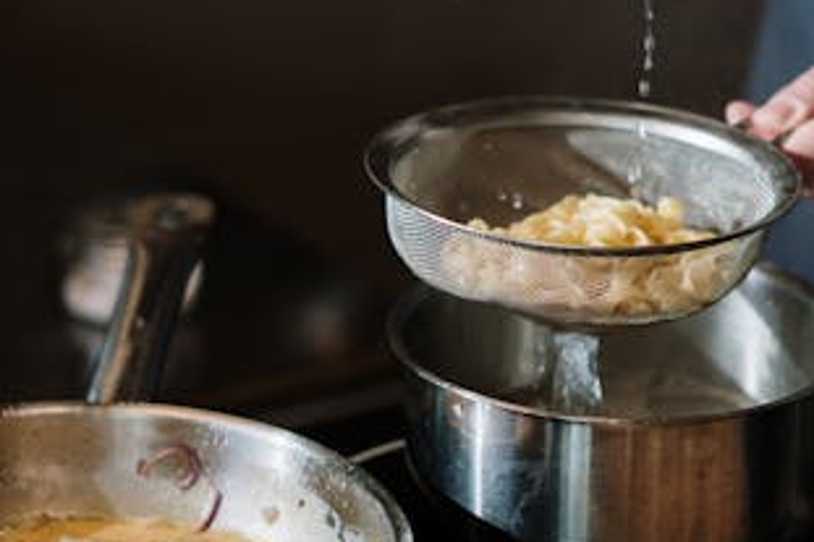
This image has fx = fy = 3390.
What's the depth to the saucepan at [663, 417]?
1.19m.

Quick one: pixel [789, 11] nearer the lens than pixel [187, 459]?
No.

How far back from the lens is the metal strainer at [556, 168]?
1.36m.

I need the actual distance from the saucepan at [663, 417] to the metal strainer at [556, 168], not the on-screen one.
0.19m.

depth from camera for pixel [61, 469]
1.24m.

